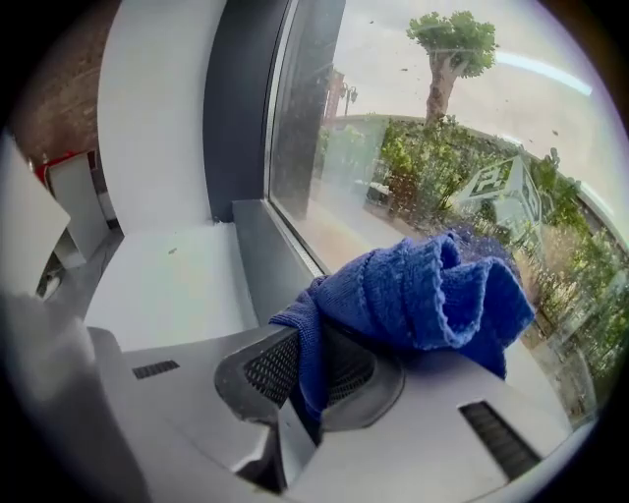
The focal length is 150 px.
Question: Depth to the point at (309, 364), please. Tell me briefly.
Answer: Somewhere near 9.3 cm.

Question: Is the point at (262, 139) more in the foreground than the point at (381, 264)? Reply YES or NO.
Answer: NO.

Question: Is the point at (326, 285) more than 4.9 cm from where the picture was taken? Reply YES or NO.
Answer: YES.

Question: Between the point at (381, 264) and the cloth at (432, 294), how far is it? Tell me briefly.
Answer: Roughly 2.7 cm in a straight line.

Question: Work out how far the cloth at (432, 294) is from the camera's viewpoint. Tell me briefly.
Answer: 4.8 cm from the camera.

Question: Need depth of the point at (390, 365) from the camera. Tell me briefly.
Answer: Depth: 5.0 cm.

Question: Estimate the distance between the camera and the point at (276, 377). Tell me briefly.
Answer: Roughly 7.0 cm.

